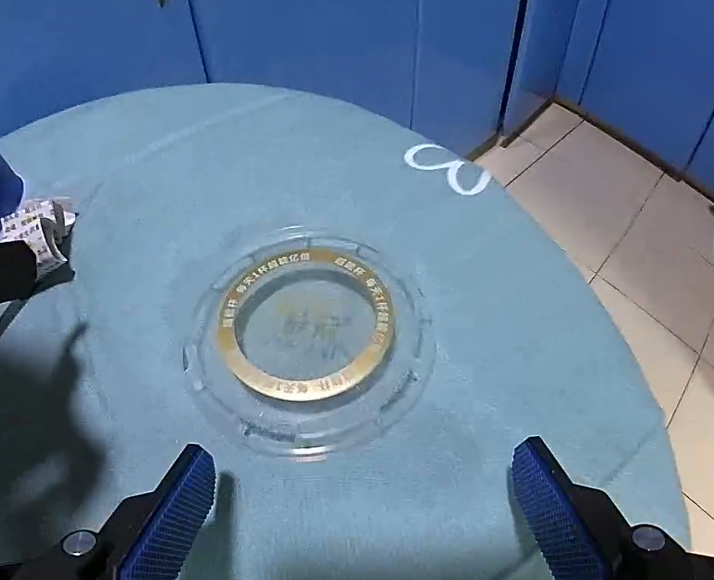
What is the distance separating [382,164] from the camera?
0.211m

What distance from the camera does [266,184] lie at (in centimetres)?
20.5

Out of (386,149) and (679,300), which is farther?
(679,300)

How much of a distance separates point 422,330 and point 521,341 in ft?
0.112

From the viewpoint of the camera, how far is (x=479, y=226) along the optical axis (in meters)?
0.186

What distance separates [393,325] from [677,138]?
1.326 metres

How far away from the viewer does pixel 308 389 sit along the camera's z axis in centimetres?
14.1

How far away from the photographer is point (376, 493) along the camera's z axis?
124 millimetres

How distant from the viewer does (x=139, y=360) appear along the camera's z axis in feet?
0.501

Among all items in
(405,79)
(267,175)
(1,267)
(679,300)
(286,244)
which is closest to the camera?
(1,267)

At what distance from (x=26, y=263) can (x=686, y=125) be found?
4.600 ft

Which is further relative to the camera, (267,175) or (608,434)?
(267,175)

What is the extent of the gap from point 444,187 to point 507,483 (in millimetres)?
127

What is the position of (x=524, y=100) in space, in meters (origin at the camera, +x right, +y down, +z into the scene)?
(0.440, -0.509, 1.125)

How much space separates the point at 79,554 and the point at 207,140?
211 millimetres

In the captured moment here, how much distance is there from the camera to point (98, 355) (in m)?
0.154

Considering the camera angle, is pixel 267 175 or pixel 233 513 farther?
pixel 267 175

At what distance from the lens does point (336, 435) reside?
135mm

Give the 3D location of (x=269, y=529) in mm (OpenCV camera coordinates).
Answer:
(-25, 66, 118)

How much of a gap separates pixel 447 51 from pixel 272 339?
2.580ft

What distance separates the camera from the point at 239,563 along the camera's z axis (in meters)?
0.112

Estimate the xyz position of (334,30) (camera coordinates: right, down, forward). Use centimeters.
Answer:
(-3.0, -34.7, 56.0)

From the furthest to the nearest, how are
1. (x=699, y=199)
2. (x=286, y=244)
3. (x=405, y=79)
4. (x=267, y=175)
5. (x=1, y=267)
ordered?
1. (x=699, y=199)
2. (x=405, y=79)
3. (x=267, y=175)
4. (x=286, y=244)
5. (x=1, y=267)
